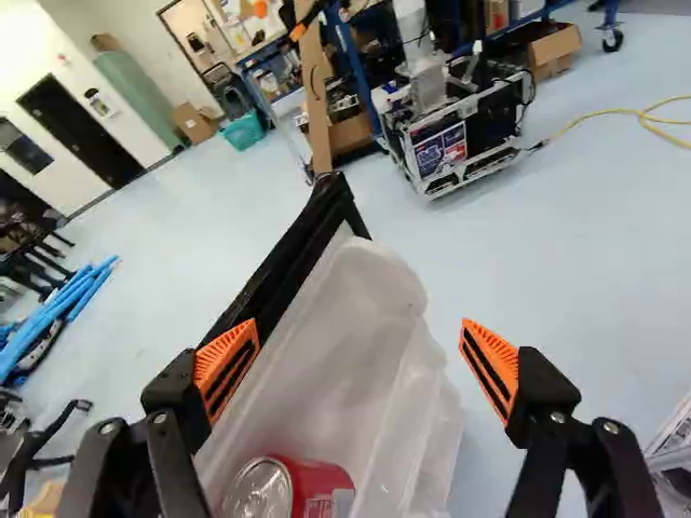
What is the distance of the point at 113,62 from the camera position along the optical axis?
421.5 centimetres

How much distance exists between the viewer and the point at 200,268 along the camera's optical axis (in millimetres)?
1943

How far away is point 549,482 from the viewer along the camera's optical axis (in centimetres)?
8.2

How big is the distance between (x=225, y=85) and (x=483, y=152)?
3921 millimetres

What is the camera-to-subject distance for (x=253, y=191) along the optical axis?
252.0cm

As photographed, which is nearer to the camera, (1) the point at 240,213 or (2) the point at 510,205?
(2) the point at 510,205

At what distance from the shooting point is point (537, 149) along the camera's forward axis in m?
1.378

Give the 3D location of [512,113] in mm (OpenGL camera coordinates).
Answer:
(705, 702, -1156)

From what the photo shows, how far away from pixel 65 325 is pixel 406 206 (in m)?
3.061

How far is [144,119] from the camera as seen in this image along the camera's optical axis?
4747mm

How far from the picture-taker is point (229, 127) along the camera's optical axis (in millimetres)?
3449

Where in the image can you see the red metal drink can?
(312, 490)

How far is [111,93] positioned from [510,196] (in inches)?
255.41

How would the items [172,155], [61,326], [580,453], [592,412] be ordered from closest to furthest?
[580,453] < [592,412] < [61,326] < [172,155]

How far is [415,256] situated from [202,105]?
6.178 meters

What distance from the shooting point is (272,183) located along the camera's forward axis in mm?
2465

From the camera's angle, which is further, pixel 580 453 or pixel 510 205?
pixel 510 205

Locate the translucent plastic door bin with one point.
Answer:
(374, 290)

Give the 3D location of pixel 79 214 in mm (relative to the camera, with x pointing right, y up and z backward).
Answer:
(-5953, 1178, -5406)
